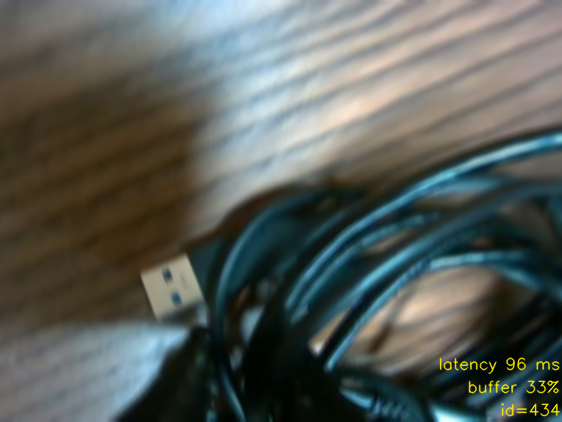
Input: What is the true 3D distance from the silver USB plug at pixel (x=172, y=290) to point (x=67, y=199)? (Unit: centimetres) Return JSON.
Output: {"answer_cm": 3.4}
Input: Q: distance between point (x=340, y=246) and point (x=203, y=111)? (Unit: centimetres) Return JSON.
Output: {"answer_cm": 4.5}
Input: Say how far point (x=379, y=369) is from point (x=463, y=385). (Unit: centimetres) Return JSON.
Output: {"answer_cm": 3.0}
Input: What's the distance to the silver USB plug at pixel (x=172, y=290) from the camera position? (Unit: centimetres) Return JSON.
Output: {"answer_cm": 9.6}
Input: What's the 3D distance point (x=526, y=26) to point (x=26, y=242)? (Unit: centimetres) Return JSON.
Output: {"answer_cm": 14.0}
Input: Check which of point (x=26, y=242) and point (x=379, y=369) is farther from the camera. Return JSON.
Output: {"answer": "point (x=379, y=369)"}
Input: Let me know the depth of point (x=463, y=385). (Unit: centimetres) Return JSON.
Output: {"answer_cm": 13.4}
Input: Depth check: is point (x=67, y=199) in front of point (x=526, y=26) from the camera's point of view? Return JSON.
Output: {"answer": true}
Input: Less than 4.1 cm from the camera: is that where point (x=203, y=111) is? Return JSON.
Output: {"answer": false}
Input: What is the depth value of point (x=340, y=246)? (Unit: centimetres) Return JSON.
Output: {"answer_cm": 9.3}
